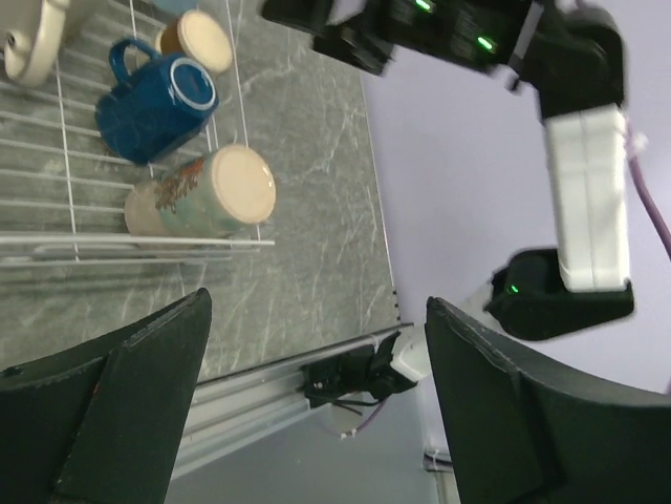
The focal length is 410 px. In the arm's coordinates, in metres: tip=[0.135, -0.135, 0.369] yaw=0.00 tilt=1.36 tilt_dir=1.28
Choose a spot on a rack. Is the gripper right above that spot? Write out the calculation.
Rack: pixel (64, 186)
Where the gripper would land: (0, 351)
Offset right in the picture ≈ 0.015 m
Offset up in the picture ≈ 0.169 m
Picture right, in the arm's axes = (cos(yaw), sin(yaw)) = (cos(0.00), sin(0.00)) = (1.000, 0.000)
Picture up, in the arm's axes = (-sin(yaw), cos(yaw)) = (0.000, 1.000)
Move = offset right * picture right + offset up * picture up = 0.015 * (1.000, 0.000) + 0.169 * (0.000, 1.000) = (0.015, 0.169) m
Target = tip + move = (0.135, -0.135) + (0.015, 0.169) = (0.150, 0.034) m
Length of the move = sqrt(0.015^2 + 0.169^2) = 0.170 m
Lined up (within 0.02 m)? 0.170 >= 0.02, so no
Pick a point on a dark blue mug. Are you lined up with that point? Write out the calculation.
Dark blue mug: pixel (161, 104)
Where the gripper would land: (0, 351)
Offset right in the picture ≈ 0.030 m
Offset up in the picture ≈ 0.211 m
Picture right, in the arm's axes = (cos(yaw), sin(yaw)) = (cos(0.00), sin(0.00)) = (1.000, 0.000)
Picture up, in the arm's axes = (-sin(yaw), cos(yaw)) = (0.000, 1.000)
Move = offset right * picture right + offset up * picture up = 0.030 * (1.000, 0.000) + 0.211 * (0.000, 1.000) = (0.030, 0.211) m
Target = tip + move = (0.135, -0.135) + (0.030, 0.211) = (0.165, 0.076) m
Length of the move = sqrt(0.030^2 + 0.211^2) = 0.213 m
Lined up (within 0.02 m)? 0.213 >= 0.02, so no
